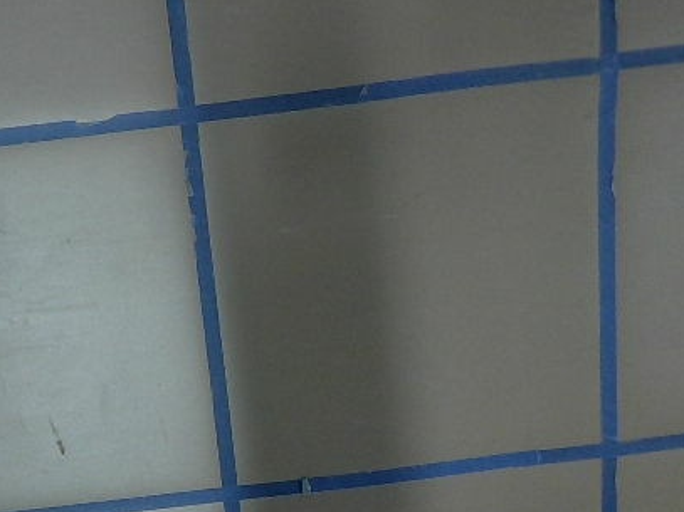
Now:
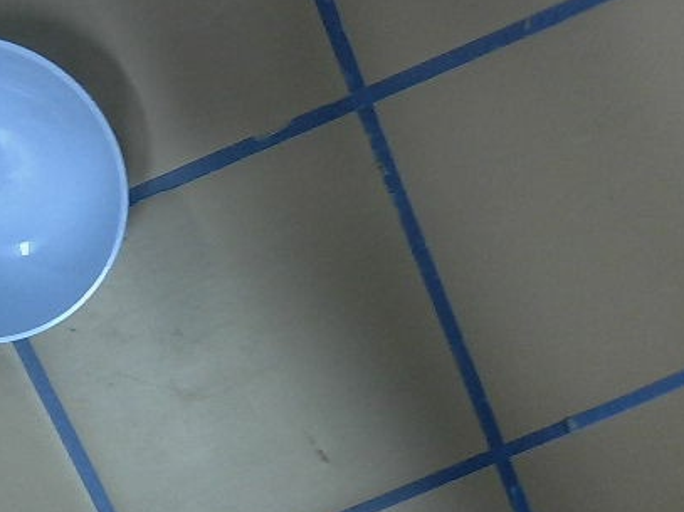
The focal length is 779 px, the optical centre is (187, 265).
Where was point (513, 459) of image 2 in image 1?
[242, 502]
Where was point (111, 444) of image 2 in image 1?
out of view
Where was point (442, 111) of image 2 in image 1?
[261, 153]
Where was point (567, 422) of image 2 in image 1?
[302, 482]
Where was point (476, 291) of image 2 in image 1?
[248, 333]
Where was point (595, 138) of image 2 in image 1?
[398, 223]
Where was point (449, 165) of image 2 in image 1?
[254, 206]
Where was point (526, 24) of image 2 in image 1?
[362, 95]
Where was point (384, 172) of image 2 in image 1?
[190, 193]
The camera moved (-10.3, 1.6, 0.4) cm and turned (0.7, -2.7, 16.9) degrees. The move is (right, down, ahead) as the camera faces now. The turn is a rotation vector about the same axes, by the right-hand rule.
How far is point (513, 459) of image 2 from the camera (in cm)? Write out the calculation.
Same point in image 1: (242, 502)
Lens distortion: small
With the camera's turn undone = (242, 502) rotated by (-0.7, 2.7, -16.9) degrees = (348, 482)
Shift in x = 348 - 513 = -165 px
Pixels from centre = 348 - 187 = 161 px
Depth = (focal length * move right - pixels from centre * move ahead) / shift = (779 * (-10.3) - 161 * 0.4) / (-165) = (-8023.7 - 64.4) / (-165) = -8088.1 / (-165) = 49.0 cm
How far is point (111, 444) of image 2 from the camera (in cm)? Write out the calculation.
Same point in image 1: out of view, so can't triangulate
Depth ≈ 47.9 cm
